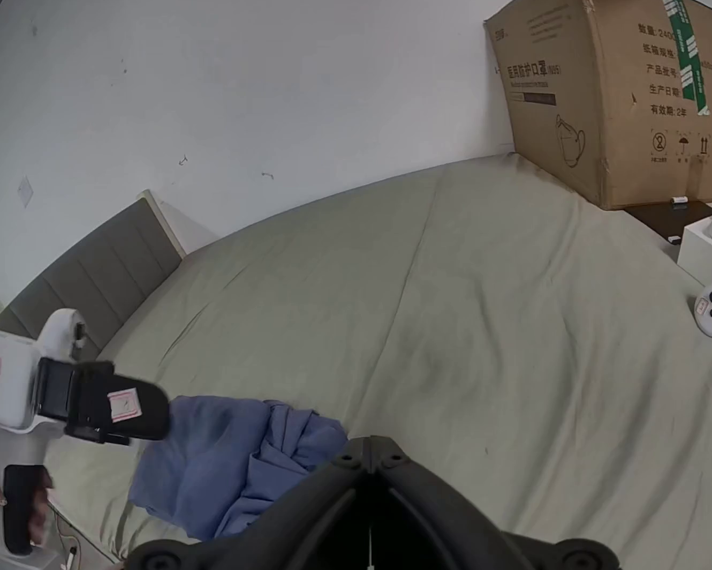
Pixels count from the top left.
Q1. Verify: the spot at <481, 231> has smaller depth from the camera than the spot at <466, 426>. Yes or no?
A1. No

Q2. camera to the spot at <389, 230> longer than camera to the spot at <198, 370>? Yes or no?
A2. Yes

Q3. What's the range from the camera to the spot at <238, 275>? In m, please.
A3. 0.767 m

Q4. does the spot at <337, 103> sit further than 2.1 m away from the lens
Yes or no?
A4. No

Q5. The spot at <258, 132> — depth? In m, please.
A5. 1.032 m

